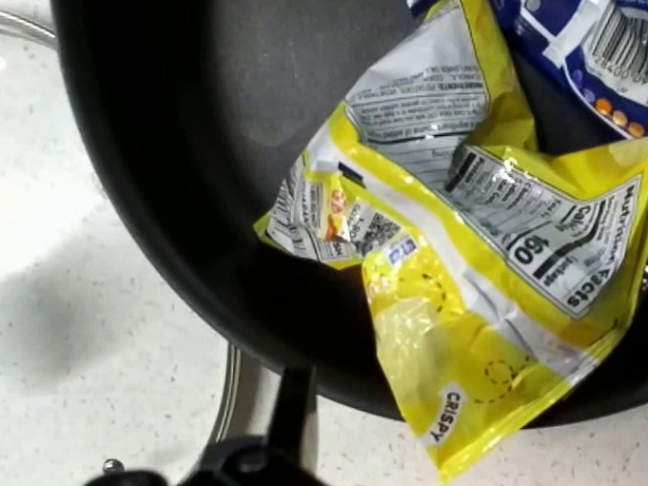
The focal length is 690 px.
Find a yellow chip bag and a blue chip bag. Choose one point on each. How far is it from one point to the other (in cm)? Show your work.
Yellow chip bag: at (496, 232), depth ≈ 19.5 cm
Blue chip bag: at (598, 28), depth ≈ 20.9 cm
Difference across the image ≈ 7.1 cm
Depth difference = 20.9 - 19.5 = 1.4 cm
Distance = sqrt(difference across the image^2 + depth difference^2) = sqrt(7.1^2 + 1.4^2) = 7.2 cm
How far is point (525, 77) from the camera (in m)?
0.25
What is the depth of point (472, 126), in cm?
22.2
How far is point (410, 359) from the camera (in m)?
0.22
